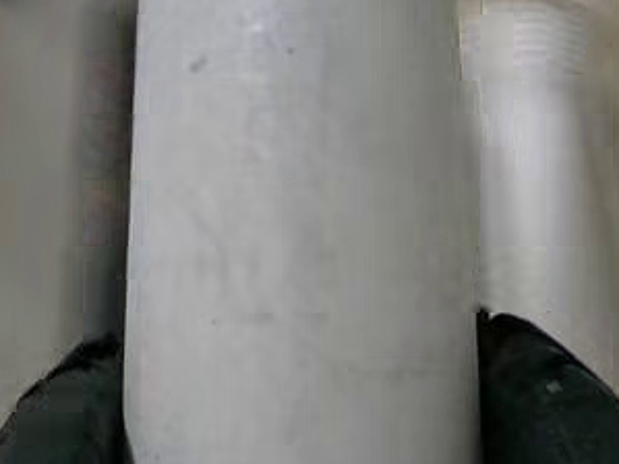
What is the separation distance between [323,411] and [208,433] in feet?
0.04

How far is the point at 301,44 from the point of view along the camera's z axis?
8.1 cm

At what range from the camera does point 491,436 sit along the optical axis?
0.08 meters

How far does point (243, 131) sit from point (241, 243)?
1.1cm

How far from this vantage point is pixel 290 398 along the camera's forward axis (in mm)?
73

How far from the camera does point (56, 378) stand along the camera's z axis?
84mm

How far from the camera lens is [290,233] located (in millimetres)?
76

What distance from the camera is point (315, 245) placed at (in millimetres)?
76

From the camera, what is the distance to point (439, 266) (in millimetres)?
82

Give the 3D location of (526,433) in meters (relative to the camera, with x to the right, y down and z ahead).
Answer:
(0.019, 0.018, 0.076)

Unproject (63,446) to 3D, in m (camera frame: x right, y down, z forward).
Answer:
(-0.022, 0.019, 0.072)

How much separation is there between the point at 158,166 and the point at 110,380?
2.3 cm

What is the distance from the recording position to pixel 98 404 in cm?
8.0

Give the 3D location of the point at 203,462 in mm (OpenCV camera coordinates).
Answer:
(-9, 21, 73)

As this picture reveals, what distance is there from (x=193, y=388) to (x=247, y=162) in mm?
21

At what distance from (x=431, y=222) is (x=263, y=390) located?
0.02m

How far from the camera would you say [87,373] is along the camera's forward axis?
0.09m
